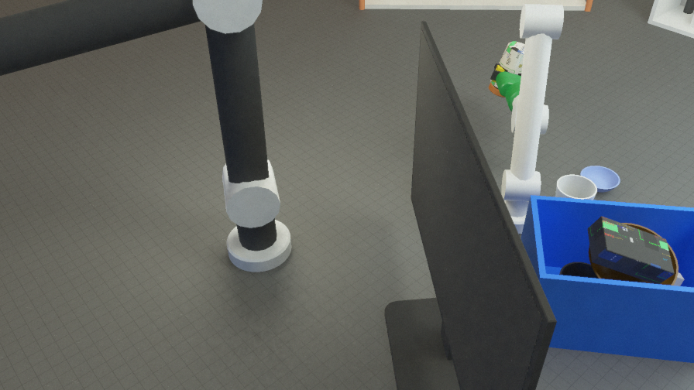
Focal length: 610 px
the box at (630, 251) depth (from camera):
0.97 metres.
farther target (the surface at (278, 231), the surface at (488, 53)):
The surface at (488, 53).
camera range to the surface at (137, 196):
1.39 metres.
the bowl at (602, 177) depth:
1.39 metres.
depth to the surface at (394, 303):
1.12 metres.
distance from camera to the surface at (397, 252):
1.23 metres.
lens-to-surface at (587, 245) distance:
1.14 metres.
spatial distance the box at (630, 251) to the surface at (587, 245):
0.17 metres.
